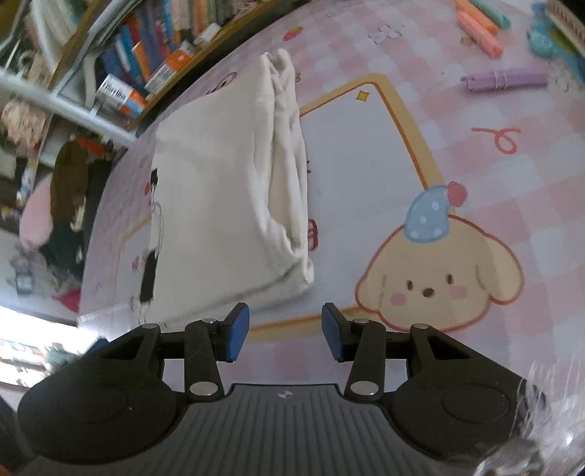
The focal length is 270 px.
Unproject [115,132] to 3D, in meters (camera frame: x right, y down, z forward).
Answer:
(-0.478, -0.311, 0.618)

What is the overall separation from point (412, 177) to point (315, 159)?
3.43 inches

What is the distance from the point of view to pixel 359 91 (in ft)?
0.712

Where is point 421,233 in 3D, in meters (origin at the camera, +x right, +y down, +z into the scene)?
(0.085, -0.006, 0.154)

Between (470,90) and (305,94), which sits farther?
(305,94)

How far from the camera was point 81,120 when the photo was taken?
0.537 meters

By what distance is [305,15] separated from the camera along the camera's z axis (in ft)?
1.103

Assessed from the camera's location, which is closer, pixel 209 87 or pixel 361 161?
pixel 361 161

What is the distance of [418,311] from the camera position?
0.142 meters

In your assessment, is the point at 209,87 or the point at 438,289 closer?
the point at 438,289

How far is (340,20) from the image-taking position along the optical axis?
0.901 feet

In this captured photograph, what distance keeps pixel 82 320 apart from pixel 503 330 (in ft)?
2.645

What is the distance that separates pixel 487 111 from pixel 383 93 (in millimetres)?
93

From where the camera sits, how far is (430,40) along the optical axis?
0.600 feet

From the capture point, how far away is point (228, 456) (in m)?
0.037

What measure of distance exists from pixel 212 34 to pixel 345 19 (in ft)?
1.069

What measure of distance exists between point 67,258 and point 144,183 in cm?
56.2

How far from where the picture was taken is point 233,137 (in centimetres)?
26.7

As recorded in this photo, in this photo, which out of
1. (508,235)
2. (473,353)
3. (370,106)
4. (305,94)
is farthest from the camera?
(305,94)

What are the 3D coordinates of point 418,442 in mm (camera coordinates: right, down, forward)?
(26, 38, 37)

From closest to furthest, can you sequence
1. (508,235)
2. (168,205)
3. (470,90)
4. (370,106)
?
(508,235), (470,90), (370,106), (168,205)

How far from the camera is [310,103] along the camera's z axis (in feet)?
0.823

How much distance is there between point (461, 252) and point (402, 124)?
108 mm
